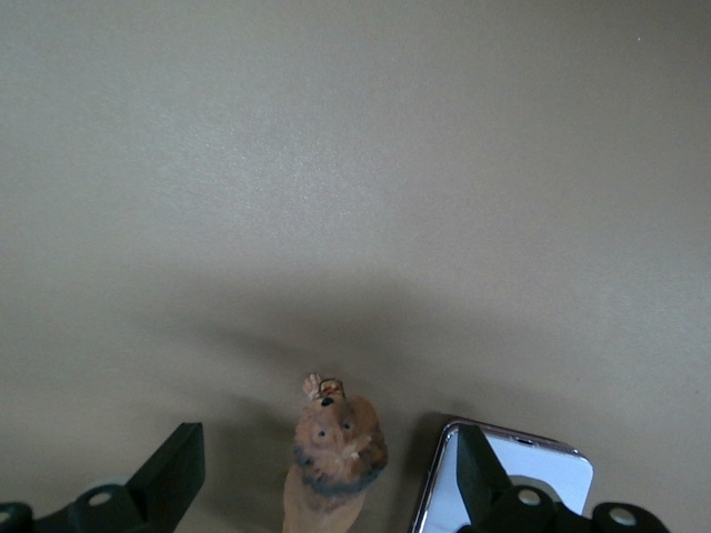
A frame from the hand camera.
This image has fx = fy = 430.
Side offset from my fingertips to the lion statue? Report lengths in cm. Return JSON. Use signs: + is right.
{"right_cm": 0.3}
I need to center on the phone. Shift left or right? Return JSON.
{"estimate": "right"}
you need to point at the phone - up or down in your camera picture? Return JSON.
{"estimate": "down"}
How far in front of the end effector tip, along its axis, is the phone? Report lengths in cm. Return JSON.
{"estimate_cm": 3.9}
